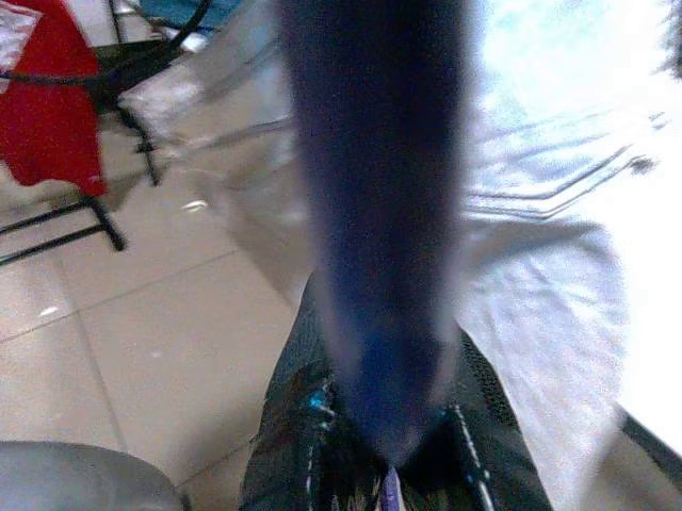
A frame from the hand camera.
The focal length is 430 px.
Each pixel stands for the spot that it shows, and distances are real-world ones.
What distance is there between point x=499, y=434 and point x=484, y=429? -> About 2 millimetres.
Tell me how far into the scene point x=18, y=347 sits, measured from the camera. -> About 889 millimetres.
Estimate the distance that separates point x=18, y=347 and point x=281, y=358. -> About 1067 millimetres.
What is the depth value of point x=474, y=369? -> About 64 millimetres.
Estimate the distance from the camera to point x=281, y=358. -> About 68 millimetres.
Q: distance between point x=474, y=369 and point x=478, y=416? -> About 8 millimetres.
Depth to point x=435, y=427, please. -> About 59 millimetres.
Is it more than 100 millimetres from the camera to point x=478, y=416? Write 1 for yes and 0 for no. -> 0
